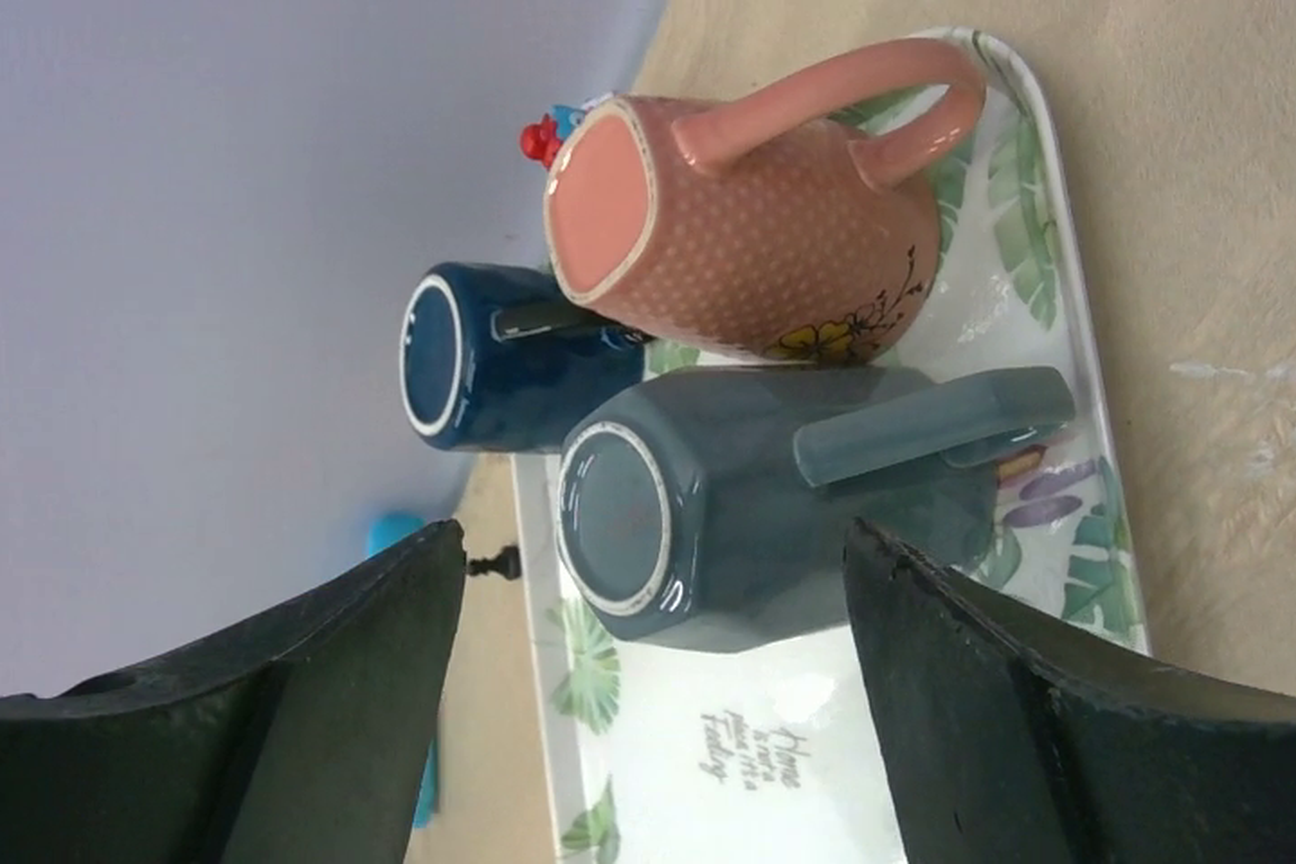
object length the navy mug located at column 510, row 357: 113 mm.
front-most of the pink mug located at column 744, row 225, the tray located at column 672, row 756: The pink mug.
the navy mug located at column 510, row 357_width: 81 mm.
depth of the navy mug located at column 510, row 357: 320 mm.
